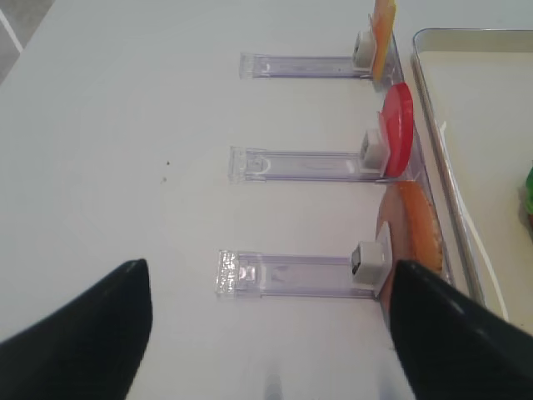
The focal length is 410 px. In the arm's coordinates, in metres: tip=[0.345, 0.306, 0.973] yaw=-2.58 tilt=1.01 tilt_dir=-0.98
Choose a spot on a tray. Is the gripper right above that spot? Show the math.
Tray: at (472, 72)
Where the gripper would land: (281, 394)
Error right in the image ~ 0.218 m
Error up in the image ~ 0.312 m
Image right, in the arm's axes = (cos(yaw), sin(yaw)) = (cos(-2.58), sin(-2.58)) = (-0.846, -0.533)
Image up, in the arm's axes = (-sin(yaw), cos(yaw)) = (0.533, -0.846)
Move = error right * image right + error up * image up = 0.218 * (-0.846, -0.533) + 0.312 * (0.533, -0.846) = (-0.018, -0.380) m
Goal = tip + move = (0.345, 0.306) + (-0.018, -0.380) = (0.327, -0.074) m
Length of the move = sqrt((-0.018)**2 + (-0.380)**2) = 0.380 m
Lined up (within 0.02 m)? 0.380 >= 0.02, so no
